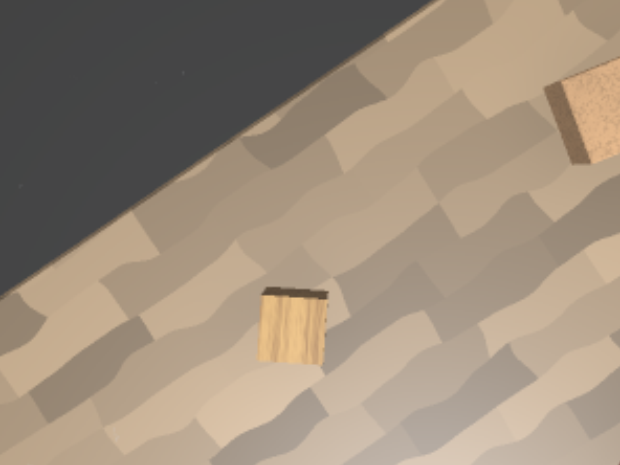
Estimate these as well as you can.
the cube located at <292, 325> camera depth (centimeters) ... 43.6
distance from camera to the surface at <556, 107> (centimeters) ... 44.5
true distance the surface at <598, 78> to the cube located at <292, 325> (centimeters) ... 18.6
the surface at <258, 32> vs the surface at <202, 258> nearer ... surface at <202, 258>
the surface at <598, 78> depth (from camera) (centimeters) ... 41.7
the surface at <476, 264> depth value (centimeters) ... 46.3
